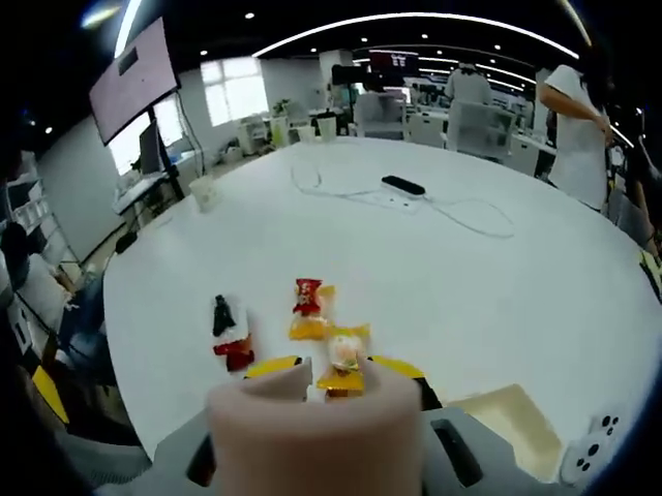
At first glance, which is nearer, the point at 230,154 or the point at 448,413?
the point at 448,413

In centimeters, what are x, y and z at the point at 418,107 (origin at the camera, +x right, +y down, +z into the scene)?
(106.5, -191.0, 218.8)

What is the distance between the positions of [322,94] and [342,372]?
6944 millimetres

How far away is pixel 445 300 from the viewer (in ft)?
0.808

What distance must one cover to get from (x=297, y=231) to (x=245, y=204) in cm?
22.1

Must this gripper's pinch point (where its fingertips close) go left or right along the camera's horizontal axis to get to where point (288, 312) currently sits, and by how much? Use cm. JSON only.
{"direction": "left", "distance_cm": 7.0}

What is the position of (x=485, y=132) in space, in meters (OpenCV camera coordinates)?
(1.019, -0.841, 1.046)

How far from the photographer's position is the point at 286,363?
0.316ft

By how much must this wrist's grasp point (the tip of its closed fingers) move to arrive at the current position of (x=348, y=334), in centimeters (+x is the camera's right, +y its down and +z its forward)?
(0.0, 1.6, 6.5)

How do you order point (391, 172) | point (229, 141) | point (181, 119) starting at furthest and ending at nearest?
point (229, 141)
point (181, 119)
point (391, 172)

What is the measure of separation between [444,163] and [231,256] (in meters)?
0.686

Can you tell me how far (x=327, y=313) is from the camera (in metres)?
0.243

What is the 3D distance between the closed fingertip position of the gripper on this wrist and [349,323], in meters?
0.114

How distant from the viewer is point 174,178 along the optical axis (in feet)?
2.464

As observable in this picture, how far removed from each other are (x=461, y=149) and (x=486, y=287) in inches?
56.77

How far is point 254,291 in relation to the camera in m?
0.289

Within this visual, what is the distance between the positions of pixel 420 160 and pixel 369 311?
0.610 meters

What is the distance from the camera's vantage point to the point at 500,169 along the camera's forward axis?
0.602m

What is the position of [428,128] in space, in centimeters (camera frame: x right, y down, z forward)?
(107.1, -147.0, 203.7)

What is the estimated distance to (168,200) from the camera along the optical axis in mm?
2658

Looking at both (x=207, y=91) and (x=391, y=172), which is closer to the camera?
(x=391, y=172)

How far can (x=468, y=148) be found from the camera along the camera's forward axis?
3.940 ft

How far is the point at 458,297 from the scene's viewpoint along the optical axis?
9.71 inches

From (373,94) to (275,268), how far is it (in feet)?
6.157

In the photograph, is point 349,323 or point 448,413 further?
point 349,323

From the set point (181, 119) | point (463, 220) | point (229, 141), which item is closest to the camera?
point (463, 220)

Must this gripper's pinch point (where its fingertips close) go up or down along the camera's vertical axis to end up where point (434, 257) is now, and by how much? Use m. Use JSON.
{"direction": "up", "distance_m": 0.053}
